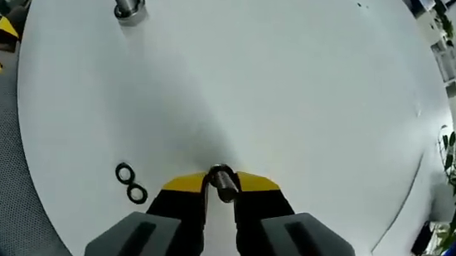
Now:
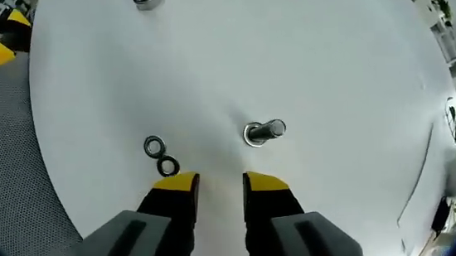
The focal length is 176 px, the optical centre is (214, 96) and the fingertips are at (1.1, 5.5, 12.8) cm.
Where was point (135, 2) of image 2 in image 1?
[117, 16]
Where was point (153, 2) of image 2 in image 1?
[136, 18]
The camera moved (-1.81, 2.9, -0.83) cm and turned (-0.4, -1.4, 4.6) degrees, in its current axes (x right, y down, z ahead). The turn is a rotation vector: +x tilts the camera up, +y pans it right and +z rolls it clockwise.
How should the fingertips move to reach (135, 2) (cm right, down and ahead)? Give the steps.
Match in image 1: (117, 16)
Lens distortion: too large to triangulate
Depth by eye ≈ 16.5 cm
Right of the camera ≈ -9.0 cm
Down from the camera ≈ -10.9 cm
From the fingertips = (right, down, depth) - fingertips = (-9.0, -10.9, 16.5) - (1.1, 5.5, 12.8) = (-10.1, -16.4, 3.7) cm
Would the fingertips close on that exact spot? no
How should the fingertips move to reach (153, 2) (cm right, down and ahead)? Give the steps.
Match in image 1: (136, 18)
Lens distortion: too large to triangulate
Depth by eye ≈ 17.1 cm
Right of the camera ≈ -6.9 cm
Down from the camera ≈ -10.7 cm
From the fingertips = (right, down, depth) - fingertips = (-6.9, -10.7, 17.1) - (1.1, 5.5, 12.8) = (-8.0, -16.2, 4.3) cm
Would the fingertips close on that exact spot? no
